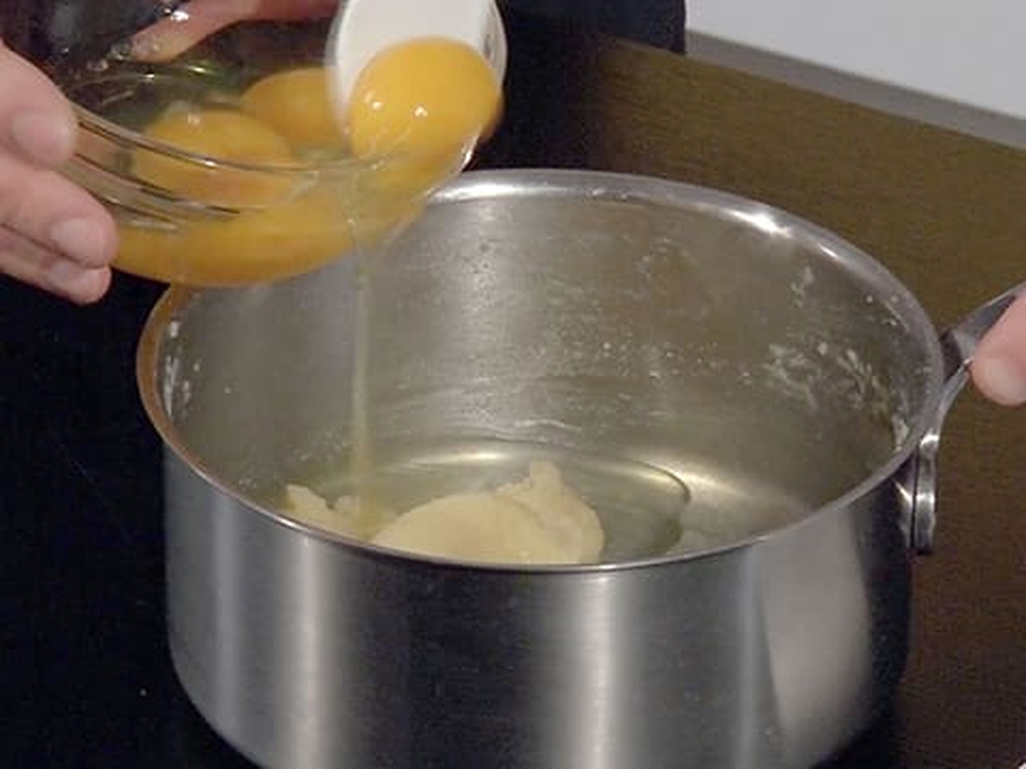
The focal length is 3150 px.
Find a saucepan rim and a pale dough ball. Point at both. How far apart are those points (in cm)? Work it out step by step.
Saucepan rim: pixel (618, 195), depth ≈ 75.0 cm
Pale dough ball: pixel (503, 524), depth ≈ 71.7 cm
Gap across the image ≈ 8.2 cm
Depth gap = 75.0 - 71.7 = 3.3 cm
Straight-line distance = √(gap across the image² + depth gap²) = √(8.2² + 3.3²) = 8.8 cm
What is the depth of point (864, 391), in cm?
74.0
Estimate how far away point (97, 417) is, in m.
0.76
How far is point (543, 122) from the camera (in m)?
0.88
